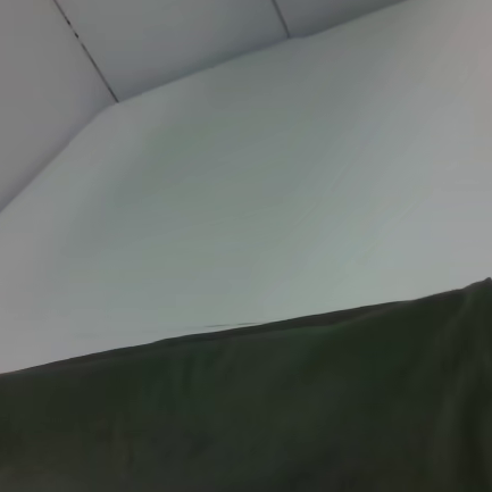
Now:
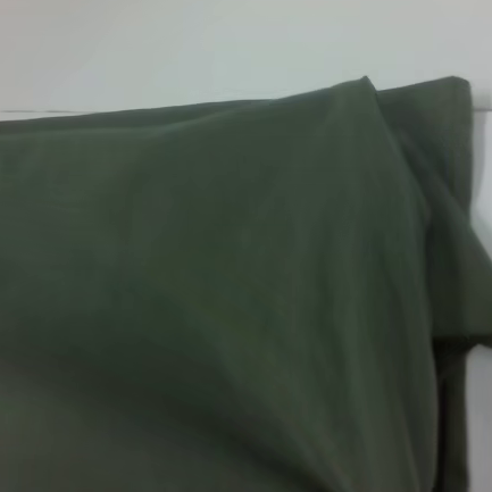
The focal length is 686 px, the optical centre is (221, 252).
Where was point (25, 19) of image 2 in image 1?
[219, 254]
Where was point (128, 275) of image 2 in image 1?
[303, 447]
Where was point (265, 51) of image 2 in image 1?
[408, 262]
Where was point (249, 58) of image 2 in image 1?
[395, 268]
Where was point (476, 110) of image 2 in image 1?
out of view
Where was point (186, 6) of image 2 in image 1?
[343, 232]
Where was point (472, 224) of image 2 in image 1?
out of view
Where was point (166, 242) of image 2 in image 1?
[332, 419]
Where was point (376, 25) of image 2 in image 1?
out of view
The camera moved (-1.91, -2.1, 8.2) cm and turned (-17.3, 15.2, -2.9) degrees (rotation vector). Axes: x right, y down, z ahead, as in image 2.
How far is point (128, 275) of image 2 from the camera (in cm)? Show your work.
Match in image 1: (303, 447)
Lens distortion: small
With the camera's turn undone = (303, 447) rotated by (17.3, -15.2, 2.9) degrees = (114, 233)
Disparity in y = 233 − 275 = -42 px
Pixels from centre = 233 − 252 = -19 px
Depth = (focal length × move down − pixels from centre × move ahead) ÷ disparity = (686 × (-2.1) − (-19) × 8.2) ÷ (-42) = (-1440.6 − (-155.8)) ÷ (-42) = -1284.8 ÷ (-42) = 30.6 cm
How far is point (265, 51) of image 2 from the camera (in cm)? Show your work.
Match in image 1: (408, 262)
Lens distortion: small
With the camera's turn undone = (408, 262) rotated by (17.3, -15.2, 2.9) degrees = (229, 57)
Disparity in x = 229 − 265 = -36 px
Pixels from centre = 229 − 221 = 8 px
Depth = (focal length × move right − pixels from centre × move ahead) ÷ disparity = (686 × (-1.91) − 8 × 8.2) ÷ (-36) = (-1310.26 − 65.6) ÷ (-36) = -1375.86 ÷ (-36) = 38.2 cm
